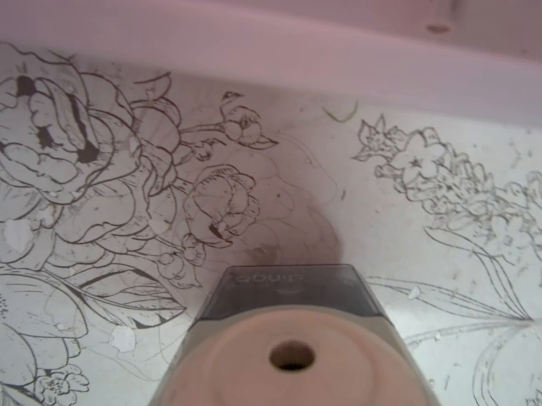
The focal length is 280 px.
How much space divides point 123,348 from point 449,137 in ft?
0.523

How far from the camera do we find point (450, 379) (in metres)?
0.127

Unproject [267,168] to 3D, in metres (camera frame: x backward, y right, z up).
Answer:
(-0.111, -0.001, 0.012)

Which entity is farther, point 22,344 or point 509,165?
point 22,344

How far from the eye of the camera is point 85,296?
0.123 metres

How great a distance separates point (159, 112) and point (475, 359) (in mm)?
172

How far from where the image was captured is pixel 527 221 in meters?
0.112

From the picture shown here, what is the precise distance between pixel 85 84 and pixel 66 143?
0.022 meters

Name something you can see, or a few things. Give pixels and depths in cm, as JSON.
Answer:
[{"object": "sharpener", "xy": [292, 382], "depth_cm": 6.1}]

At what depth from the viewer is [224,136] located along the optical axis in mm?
109

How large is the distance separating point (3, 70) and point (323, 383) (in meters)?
0.140

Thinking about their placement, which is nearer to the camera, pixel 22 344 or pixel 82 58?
pixel 82 58

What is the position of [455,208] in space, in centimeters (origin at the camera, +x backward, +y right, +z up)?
(-11.2, 7.7, -0.2)

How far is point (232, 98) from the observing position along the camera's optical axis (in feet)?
0.350

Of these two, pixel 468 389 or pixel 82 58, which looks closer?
pixel 82 58

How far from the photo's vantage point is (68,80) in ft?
0.353

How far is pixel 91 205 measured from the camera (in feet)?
0.379

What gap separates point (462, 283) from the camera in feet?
0.386
